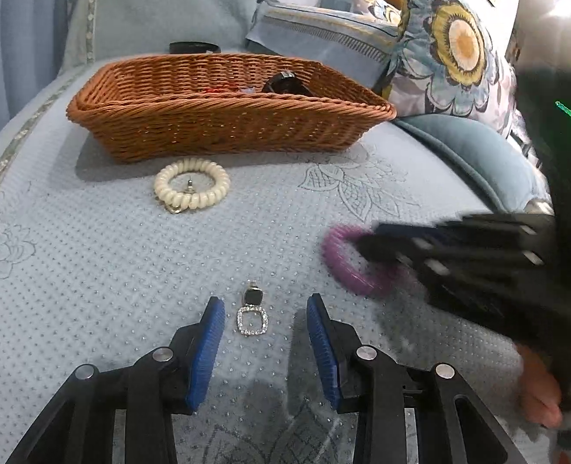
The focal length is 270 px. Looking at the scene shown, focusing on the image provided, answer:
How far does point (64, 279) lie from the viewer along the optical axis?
0.112 metres

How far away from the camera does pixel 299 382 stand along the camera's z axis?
0.352 feet

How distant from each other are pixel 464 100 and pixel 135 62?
1.877ft

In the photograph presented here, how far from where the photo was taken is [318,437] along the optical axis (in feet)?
0.296

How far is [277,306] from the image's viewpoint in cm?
13.3

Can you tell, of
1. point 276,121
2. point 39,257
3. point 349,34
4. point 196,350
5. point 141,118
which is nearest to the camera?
point 196,350

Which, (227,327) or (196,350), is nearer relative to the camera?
(196,350)

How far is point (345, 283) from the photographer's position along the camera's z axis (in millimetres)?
150

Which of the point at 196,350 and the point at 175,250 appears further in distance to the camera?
the point at 175,250

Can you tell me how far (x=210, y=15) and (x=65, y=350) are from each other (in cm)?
115.3

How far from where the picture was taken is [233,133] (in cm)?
20.2

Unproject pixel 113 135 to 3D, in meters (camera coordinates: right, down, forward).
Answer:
(-0.125, -0.072, 0.158)

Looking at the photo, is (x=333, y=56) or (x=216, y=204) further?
(x=333, y=56)

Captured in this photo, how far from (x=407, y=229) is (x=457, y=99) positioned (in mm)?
445

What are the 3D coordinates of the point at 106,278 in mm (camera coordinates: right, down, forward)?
(-96, 25, 120)

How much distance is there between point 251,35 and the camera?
855 millimetres

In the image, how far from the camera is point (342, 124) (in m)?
0.223

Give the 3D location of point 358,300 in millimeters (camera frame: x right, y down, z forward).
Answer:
(41, 38, 144)

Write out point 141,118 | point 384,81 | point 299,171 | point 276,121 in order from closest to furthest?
point 141,118 < point 276,121 < point 299,171 < point 384,81

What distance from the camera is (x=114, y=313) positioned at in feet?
0.356

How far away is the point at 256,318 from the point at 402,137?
1.313 feet

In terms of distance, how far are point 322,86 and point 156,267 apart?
1.000 feet

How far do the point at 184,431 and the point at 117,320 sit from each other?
6.2 cm
